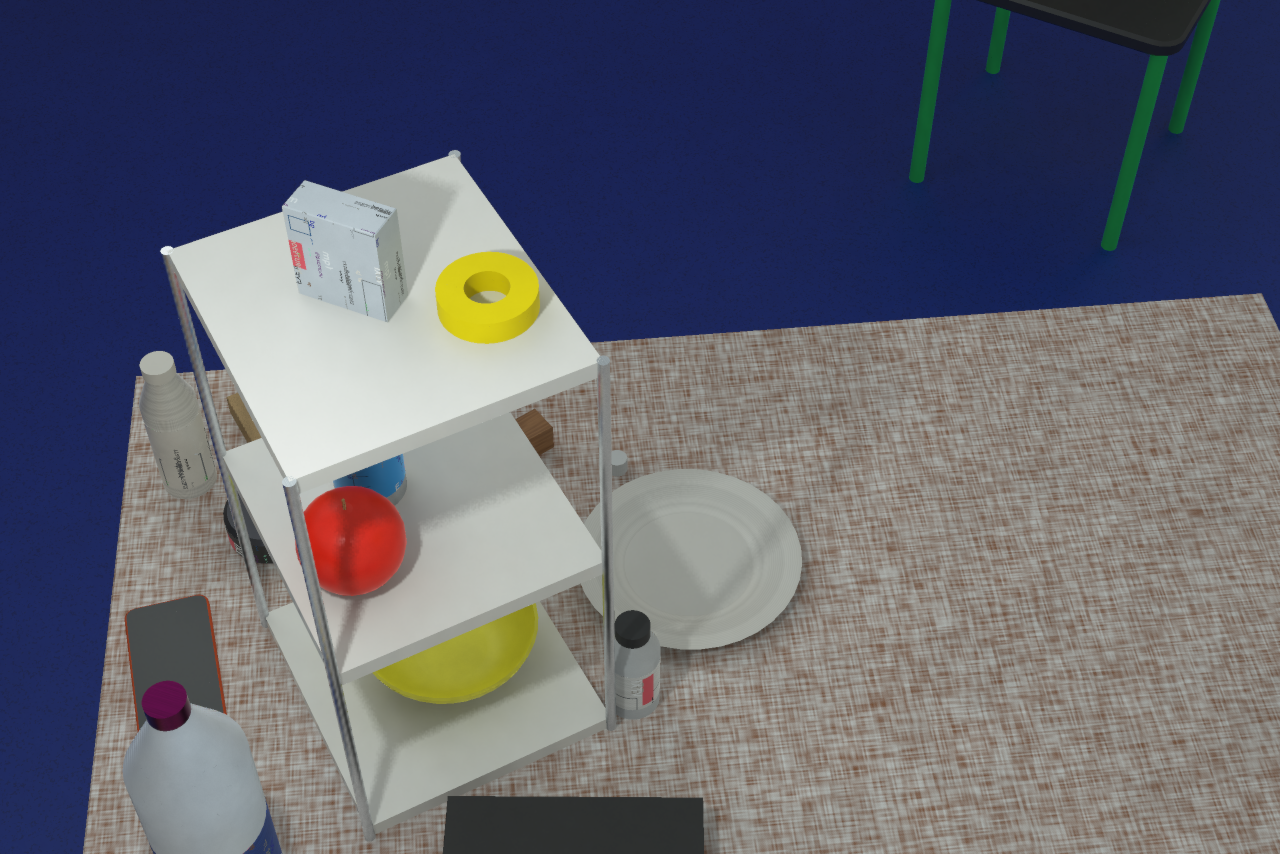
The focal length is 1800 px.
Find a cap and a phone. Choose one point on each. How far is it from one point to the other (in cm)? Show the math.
Cap: at (619, 463), depth ≈ 173.2 cm
Phone: at (174, 651), depth ≈ 159.8 cm
Gap in the image plane ≈ 42.6 cm
Depth gap = 173.2 - 159.8 = 13.4 cm
Distance = √(gap in the image plane² + depth gap²) = √(42.6² + 13.4²) = 44.7 cm
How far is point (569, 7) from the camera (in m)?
3.762
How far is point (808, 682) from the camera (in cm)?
158.7
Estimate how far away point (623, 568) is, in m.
1.664
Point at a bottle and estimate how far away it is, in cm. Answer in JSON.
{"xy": [636, 666], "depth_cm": 150.4}
